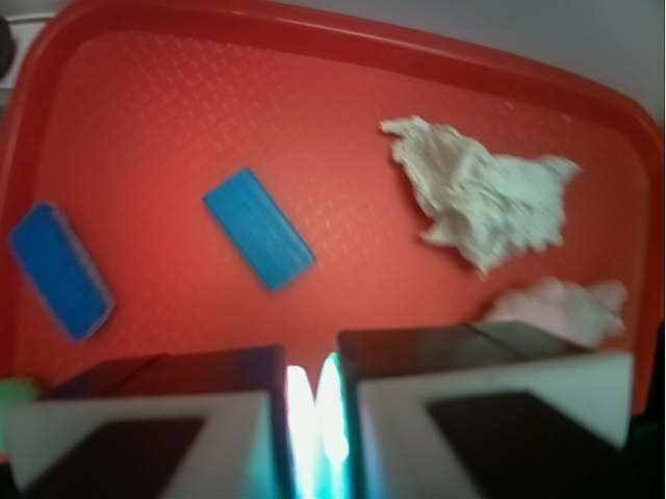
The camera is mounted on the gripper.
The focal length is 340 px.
### Can the camera see the sponge right now?
Yep.

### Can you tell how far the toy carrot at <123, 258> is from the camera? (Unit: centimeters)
Not in frame.

### Find any block and give the pixel.
<258, 230>

